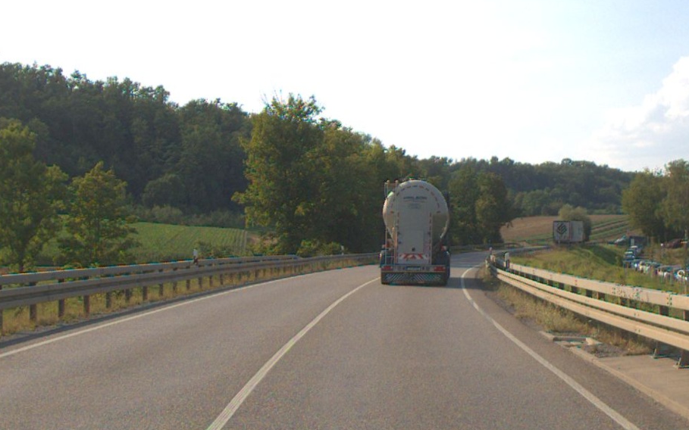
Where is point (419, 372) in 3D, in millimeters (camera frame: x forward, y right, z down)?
(14833, 918, 1827)

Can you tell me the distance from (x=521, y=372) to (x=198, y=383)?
4.08 metres

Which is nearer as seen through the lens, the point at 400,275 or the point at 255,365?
the point at 255,365

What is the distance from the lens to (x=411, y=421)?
35.8ft

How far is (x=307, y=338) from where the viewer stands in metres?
19.8

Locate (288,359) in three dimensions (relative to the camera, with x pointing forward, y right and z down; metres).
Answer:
(16.14, -0.73, 1.82)

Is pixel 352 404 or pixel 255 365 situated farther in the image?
pixel 255 365

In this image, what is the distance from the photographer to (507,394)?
506 inches

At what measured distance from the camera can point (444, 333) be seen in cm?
2134

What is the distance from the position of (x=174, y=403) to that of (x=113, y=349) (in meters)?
5.74

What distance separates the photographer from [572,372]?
1495cm

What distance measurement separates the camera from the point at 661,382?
1312cm

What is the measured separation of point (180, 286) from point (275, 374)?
22530 millimetres

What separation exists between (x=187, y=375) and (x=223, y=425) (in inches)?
150

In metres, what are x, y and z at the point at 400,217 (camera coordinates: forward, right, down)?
(45.26, 2.08, 0.11)

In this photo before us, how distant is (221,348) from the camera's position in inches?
707

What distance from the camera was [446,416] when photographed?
11119 mm

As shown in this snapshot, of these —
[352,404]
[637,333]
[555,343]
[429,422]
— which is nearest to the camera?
[429,422]

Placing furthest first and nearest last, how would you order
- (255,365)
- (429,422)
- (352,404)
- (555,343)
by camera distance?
(555,343)
(255,365)
(352,404)
(429,422)

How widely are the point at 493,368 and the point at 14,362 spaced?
6.10 meters

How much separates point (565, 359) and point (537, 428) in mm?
6133

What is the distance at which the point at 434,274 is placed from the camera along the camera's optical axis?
44912mm

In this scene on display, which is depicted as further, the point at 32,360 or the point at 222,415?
the point at 32,360
